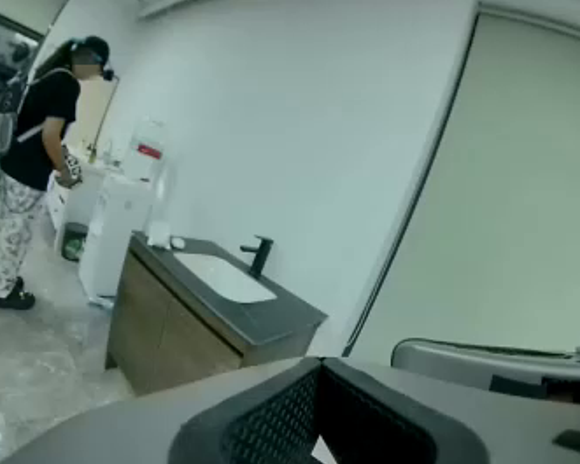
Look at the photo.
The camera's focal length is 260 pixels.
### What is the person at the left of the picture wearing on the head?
A dark cap.

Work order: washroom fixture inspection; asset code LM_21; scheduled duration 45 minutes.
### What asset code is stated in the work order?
LM_21

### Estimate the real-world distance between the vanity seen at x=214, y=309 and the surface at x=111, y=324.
76.2 centimeters

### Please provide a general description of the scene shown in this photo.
The photo shows a tilted view of an indoor room with pale walls and a grey, stone-like floor. A sink set into a dark countertop over a wooden cabinet stands near the centre, and a person in a black top and patterned trousers stands at the left. Dark, textured gripper parts are visible at the bottom edge.

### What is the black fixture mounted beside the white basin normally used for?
It is normally used to supply water for washing.

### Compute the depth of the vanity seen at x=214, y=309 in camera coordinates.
76.5 centimeters

